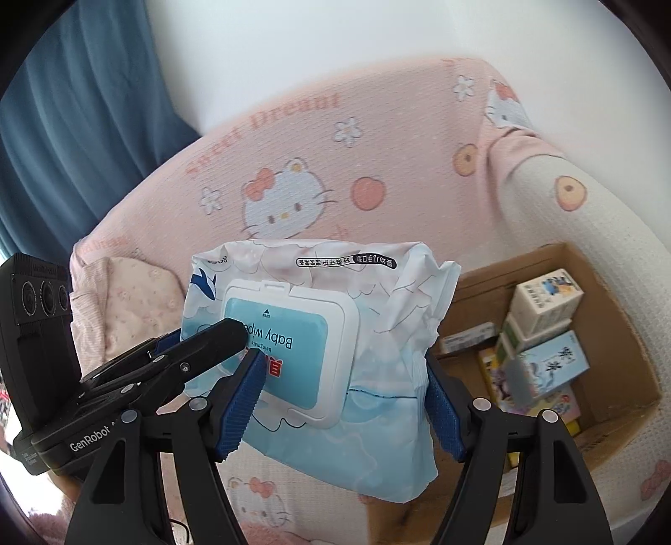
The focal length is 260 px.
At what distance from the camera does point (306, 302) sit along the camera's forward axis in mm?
117

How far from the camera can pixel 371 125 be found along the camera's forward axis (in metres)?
0.491

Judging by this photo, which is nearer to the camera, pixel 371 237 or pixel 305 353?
pixel 305 353

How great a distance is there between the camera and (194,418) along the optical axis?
0.224 ft

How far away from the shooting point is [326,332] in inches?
4.32

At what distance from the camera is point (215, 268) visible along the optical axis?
159 mm

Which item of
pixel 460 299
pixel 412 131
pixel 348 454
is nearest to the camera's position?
pixel 348 454

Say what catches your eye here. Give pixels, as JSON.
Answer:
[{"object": "blue curtain", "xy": [76, 126]}, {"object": "open cardboard box", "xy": [621, 356]}]

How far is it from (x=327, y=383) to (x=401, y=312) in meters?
0.044

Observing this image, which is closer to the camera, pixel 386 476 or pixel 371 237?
pixel 386 476

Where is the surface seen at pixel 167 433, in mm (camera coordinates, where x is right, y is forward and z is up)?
(-57, 63, -51)

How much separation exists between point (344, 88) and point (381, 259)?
0.540m

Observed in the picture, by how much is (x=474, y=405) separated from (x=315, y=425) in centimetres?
7.1

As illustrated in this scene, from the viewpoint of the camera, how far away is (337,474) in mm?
97

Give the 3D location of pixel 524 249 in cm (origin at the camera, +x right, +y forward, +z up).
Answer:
(36.8, 40.1, 6.7)

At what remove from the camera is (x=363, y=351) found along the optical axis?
104mm

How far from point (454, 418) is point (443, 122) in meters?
0.613

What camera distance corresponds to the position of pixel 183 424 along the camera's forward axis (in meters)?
0.064
